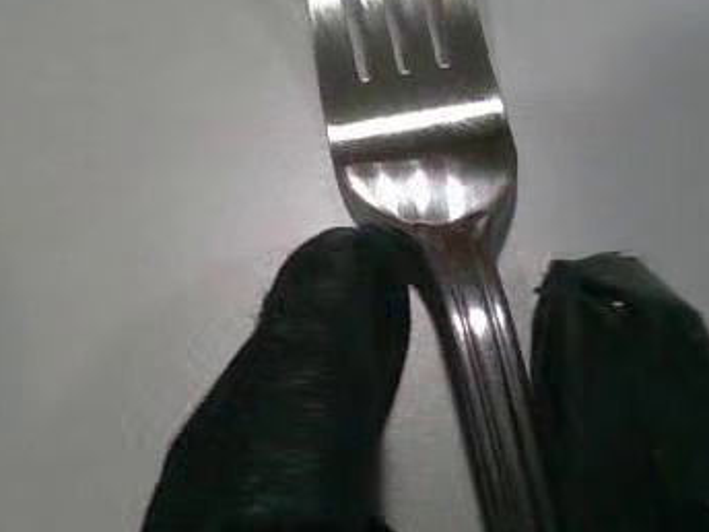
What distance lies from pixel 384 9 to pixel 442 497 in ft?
0.21

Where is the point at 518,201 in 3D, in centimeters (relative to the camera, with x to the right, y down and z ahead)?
(2.1, -0.9, 10.9)

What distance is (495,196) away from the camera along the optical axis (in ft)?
0.37

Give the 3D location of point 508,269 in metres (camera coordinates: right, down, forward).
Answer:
(0.020, 0.000, 0.110)

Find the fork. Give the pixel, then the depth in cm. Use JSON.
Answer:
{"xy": [415, 116], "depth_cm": 10.6}

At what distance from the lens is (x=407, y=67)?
11.1 centimetres

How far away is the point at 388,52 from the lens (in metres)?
0.11

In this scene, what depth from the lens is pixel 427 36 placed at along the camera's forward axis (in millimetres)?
118

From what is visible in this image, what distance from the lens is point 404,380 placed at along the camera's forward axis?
3.89 inches

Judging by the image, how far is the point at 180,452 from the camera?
0.07 meters

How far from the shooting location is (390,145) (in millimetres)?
107

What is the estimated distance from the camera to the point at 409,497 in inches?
3.90
